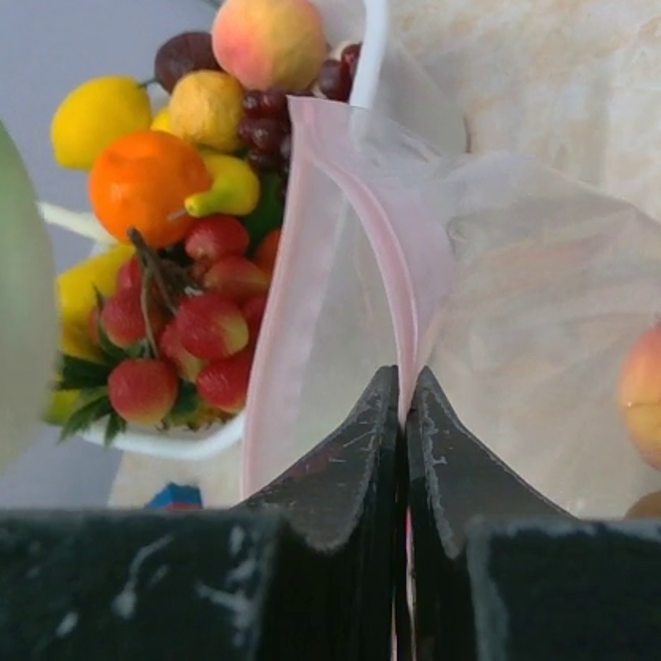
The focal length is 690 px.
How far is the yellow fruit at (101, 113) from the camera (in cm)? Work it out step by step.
Real size ≈ 8.3 cm
Endpoints: (52, 147), (141, 87)
Size in the image = √((141 − 52)² + (147 − 87)²) = 107 px
Depth = focal length × real size ÷ size in the image = 690 × 8.3 ÷ 107 = 53.5 cm
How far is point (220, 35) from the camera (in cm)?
48.7
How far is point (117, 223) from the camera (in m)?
0.440
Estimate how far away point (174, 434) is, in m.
0.411
